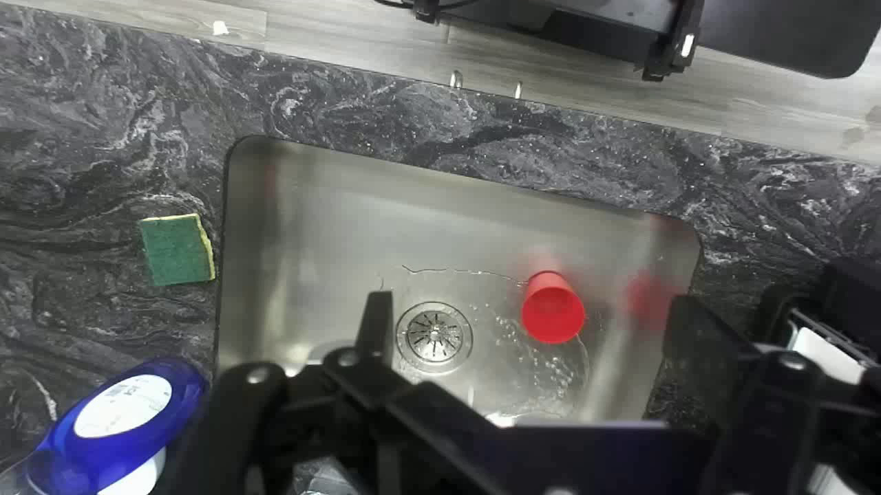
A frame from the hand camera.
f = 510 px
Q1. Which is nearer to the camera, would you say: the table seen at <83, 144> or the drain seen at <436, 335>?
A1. The table.

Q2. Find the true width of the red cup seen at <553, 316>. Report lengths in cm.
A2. 7.9 cm.

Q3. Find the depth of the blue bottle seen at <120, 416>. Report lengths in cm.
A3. 51.9 cm.

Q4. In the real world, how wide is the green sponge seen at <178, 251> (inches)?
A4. 3.2 in.

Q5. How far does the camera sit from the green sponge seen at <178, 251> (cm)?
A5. 57.9 cm.

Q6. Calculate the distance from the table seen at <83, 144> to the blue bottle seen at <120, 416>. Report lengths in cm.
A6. 30.2 cm.

